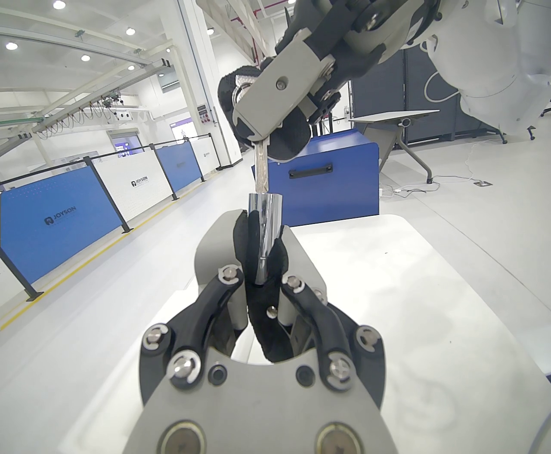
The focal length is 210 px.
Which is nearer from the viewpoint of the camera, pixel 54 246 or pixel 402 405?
pixel 402 405

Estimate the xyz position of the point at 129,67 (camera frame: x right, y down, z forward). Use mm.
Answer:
(-3420, -4156, 4931)

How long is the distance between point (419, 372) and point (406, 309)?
0.11 m

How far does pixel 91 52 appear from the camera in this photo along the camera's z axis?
3.88 meters

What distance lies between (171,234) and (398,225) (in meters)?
2.61

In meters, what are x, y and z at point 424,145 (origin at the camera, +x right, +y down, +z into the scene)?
(2.847, -1.515, 3.500)

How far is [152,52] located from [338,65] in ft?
22.18

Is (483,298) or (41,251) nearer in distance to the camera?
(483,298)

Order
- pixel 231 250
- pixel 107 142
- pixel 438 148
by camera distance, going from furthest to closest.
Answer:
pixel 107 142, pixel 438 148, pixel 231 250

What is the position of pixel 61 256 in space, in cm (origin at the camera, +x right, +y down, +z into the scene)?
(-245.1, 30.7, 236.6)

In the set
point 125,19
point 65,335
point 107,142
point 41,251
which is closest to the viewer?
point 65,335

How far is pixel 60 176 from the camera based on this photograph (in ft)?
7.85

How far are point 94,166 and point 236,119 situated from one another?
12.156 ft

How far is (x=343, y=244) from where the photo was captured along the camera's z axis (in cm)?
54.3

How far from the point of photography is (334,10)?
85 mm

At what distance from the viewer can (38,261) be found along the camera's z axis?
2130 mm

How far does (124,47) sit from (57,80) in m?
1.83

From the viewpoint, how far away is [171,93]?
573.5 centimetres

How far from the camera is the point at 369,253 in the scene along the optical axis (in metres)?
0.49

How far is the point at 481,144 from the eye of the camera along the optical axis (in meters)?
2.89

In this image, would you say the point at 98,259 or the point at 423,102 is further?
the point at 423,102

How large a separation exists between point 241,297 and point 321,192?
64.7 centimetres

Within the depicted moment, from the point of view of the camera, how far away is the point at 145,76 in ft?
16.62
